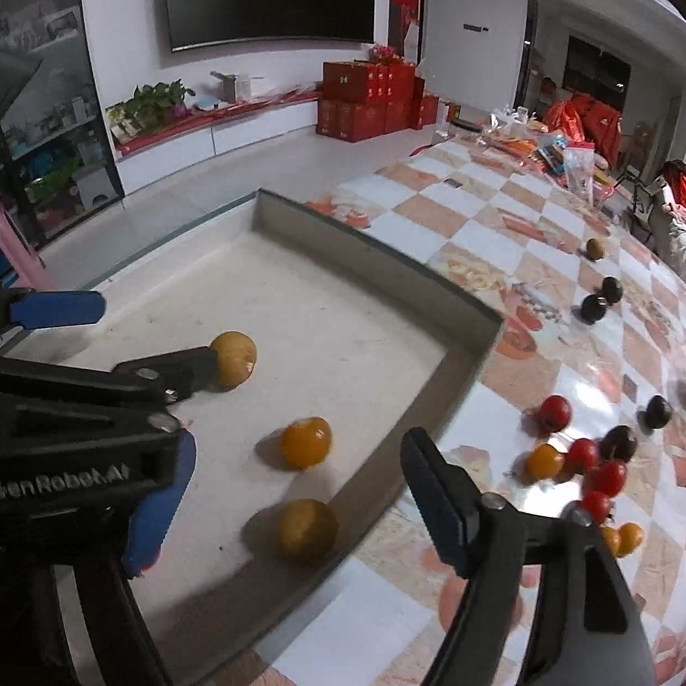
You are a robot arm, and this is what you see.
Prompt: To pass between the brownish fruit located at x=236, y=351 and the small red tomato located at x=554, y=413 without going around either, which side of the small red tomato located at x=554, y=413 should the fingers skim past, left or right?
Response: Left.

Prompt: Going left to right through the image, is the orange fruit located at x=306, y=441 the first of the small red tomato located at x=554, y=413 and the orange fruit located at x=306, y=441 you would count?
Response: Yes.

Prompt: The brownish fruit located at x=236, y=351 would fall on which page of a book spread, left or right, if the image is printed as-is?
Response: Left.

